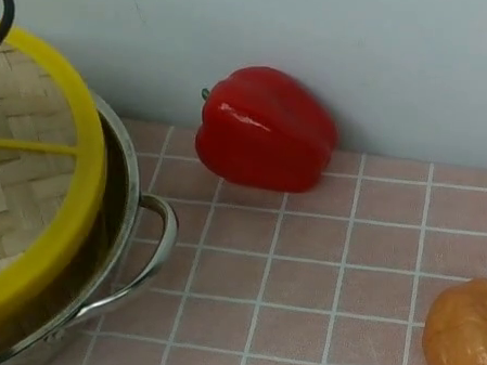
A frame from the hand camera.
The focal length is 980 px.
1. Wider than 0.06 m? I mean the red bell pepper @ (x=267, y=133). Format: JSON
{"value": true}
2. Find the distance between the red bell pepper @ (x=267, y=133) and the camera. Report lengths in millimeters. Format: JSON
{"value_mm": 639}
